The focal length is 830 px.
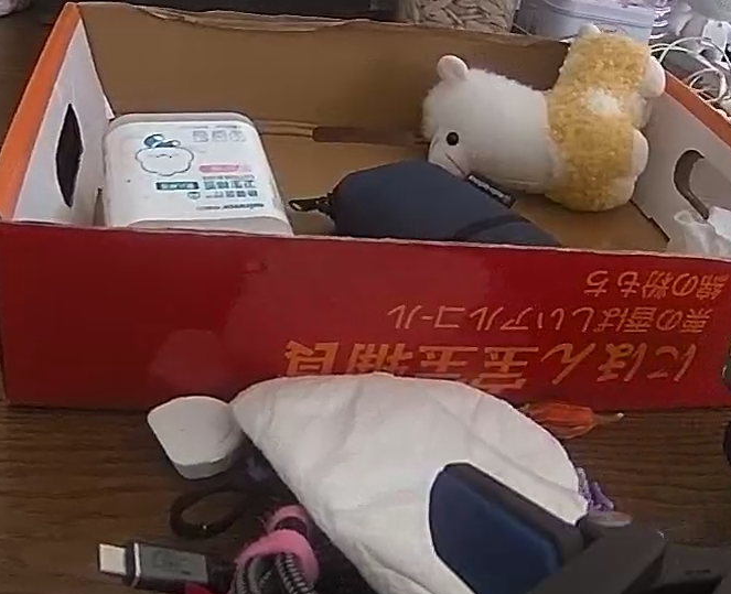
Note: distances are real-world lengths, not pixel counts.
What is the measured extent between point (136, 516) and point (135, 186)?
0.379 ft

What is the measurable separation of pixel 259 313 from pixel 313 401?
3.0 cm

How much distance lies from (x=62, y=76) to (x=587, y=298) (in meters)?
0.23

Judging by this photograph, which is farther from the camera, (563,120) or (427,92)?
(427,92)

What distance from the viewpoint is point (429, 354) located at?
26.0cm

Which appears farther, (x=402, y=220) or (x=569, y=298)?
(x=402, y=220)

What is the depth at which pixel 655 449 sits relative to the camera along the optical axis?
0.29 metres

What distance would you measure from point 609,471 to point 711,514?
4.2 centimetres

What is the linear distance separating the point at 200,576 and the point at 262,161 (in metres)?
0.17

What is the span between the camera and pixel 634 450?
0.28m

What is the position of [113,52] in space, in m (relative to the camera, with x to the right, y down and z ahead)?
(-0.128, -0.128, 0.401)

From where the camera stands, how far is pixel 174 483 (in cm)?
23.6

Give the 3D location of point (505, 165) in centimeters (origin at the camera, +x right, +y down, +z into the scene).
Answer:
(7.2, -6.5, 41.1)

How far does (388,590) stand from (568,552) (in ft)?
0.28

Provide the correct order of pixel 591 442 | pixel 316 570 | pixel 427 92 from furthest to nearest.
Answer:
pixel 427 92
pixel 591 442
pixel 316 570

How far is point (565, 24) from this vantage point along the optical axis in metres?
0.62

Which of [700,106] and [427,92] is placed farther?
[427,92]

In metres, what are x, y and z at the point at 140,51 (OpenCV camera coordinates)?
(-0.114, -0.129, 0.404)

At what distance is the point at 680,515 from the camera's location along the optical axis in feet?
0.86

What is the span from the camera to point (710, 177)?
0.40 metres

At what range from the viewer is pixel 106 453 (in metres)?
0.24

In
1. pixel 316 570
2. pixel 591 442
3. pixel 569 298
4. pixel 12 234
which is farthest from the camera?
pixel 591 442

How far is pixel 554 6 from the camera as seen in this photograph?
2.042 feet
